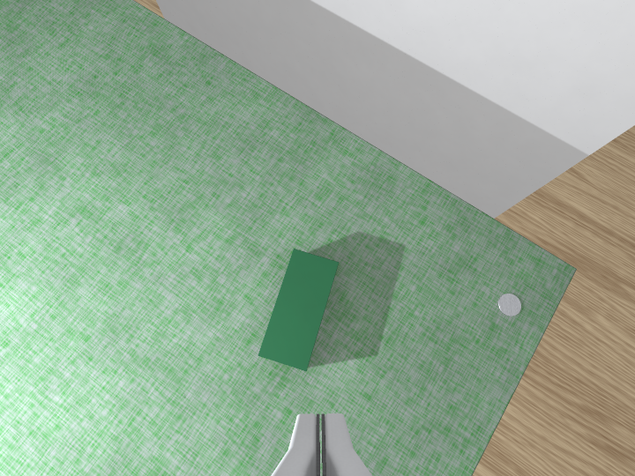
The distance from the camera to the block at (299, 309) comes out to 37.6 cm.
From the coin at (509, 304) to the surface at (579, 234) it is 90.8 cm.
In this image, the depth of the coin at (509, 304) is roughly 42.3 cm.
The surface at (48, 182) lies at a distance from the block at (299, 309) of about 35.5 cm.
Comparing how far the surface at (187, 392) and the surface at (48, 182) are from the camera, the nearer is the surface at (187, 392).
